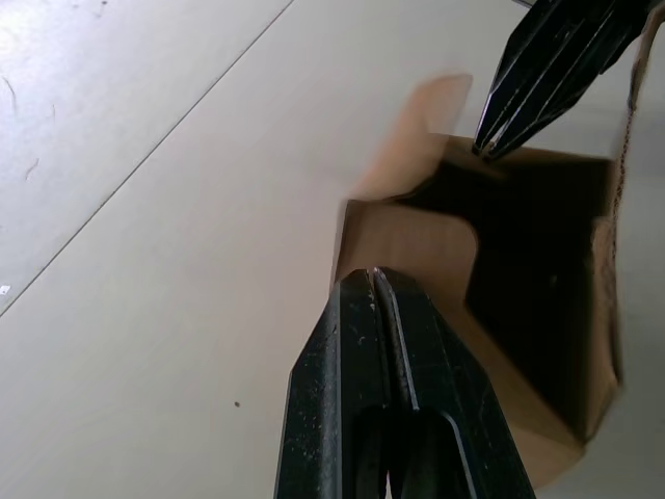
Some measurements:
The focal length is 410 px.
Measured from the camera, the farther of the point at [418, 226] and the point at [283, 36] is the point at [283, 36].
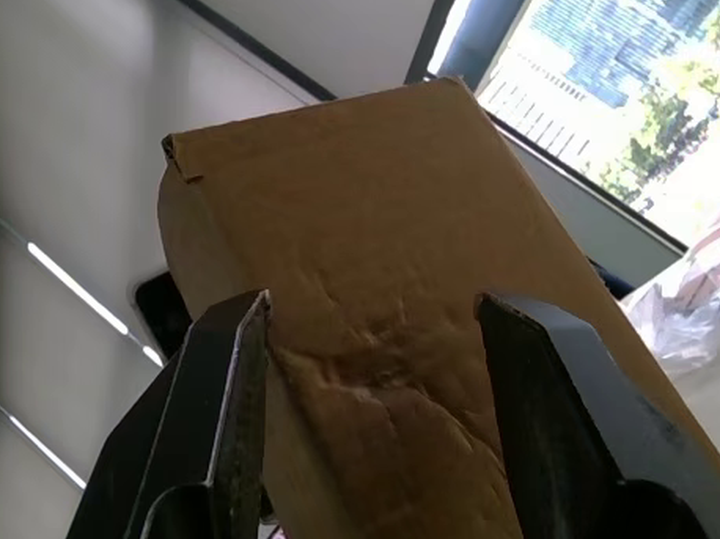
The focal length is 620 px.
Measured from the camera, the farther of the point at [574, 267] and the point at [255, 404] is the point at [574, 267].
